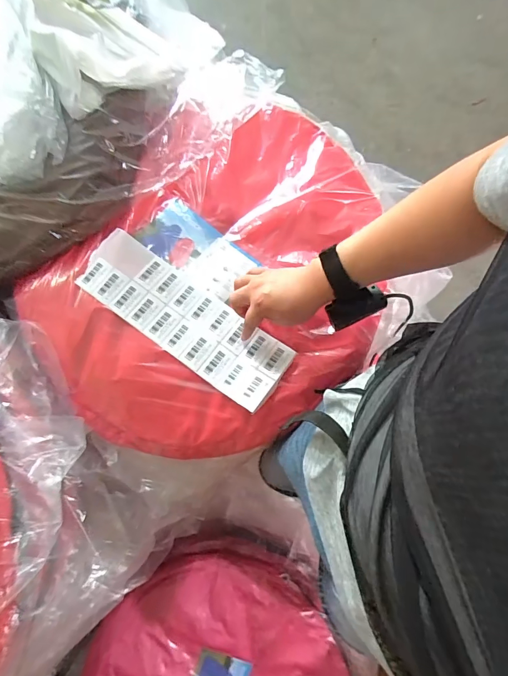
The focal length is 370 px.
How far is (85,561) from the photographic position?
1.602ft

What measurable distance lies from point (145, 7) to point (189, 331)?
1.991 ft

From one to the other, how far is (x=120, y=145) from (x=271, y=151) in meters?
0.227

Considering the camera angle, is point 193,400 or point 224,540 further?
point 224,540

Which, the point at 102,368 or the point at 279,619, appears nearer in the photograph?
the point at 102,368

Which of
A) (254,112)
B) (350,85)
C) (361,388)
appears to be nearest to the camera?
(361,388)

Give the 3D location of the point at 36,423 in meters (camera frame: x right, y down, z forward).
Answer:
(-0.273, 0.108, 0.469)

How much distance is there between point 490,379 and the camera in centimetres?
17.0

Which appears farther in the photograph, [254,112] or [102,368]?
[254,112]

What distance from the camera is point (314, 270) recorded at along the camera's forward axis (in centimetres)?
42.6

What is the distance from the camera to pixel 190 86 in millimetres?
613

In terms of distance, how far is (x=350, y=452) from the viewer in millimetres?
301

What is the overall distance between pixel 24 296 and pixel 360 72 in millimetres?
1822

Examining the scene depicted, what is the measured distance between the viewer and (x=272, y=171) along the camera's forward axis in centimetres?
58.6

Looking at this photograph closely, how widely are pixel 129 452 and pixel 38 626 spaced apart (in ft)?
0.706

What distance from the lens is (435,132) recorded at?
1649mm

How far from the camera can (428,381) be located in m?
0.195

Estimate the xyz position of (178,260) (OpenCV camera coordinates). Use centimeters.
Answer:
(-11.3, -11.5, 55.5)

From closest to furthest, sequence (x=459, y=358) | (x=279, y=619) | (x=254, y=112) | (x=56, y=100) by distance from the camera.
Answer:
(x=459, y=358), (x=56, y=100), (x=254, y=112), (x=279, y=619)

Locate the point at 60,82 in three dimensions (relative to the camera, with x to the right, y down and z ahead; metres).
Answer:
(-0.265, -0.351, 0.511)

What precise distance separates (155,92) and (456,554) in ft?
2.294

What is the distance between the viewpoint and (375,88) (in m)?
1.679

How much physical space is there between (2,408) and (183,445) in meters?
0.234
